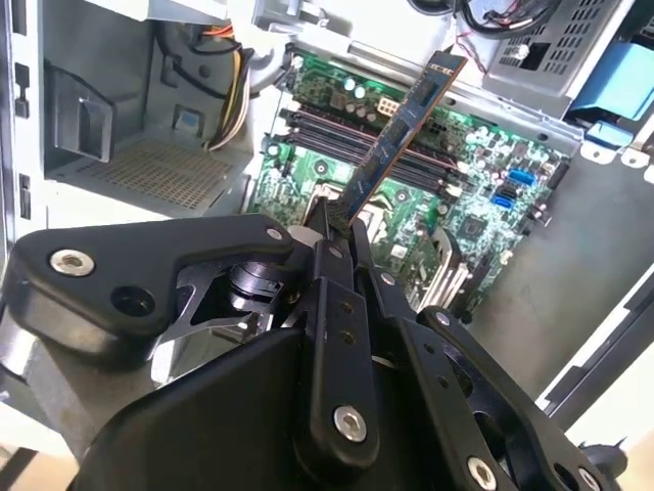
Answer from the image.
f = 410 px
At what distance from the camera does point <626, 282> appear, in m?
Around 0.245 m.
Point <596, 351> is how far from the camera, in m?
Around 0.233 m.
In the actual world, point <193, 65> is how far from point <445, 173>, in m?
Around 0.225 m.
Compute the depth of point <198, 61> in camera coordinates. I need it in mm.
Around 325 mm.
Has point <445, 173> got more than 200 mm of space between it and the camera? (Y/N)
Y.
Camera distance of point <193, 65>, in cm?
Around 32.7 cm.
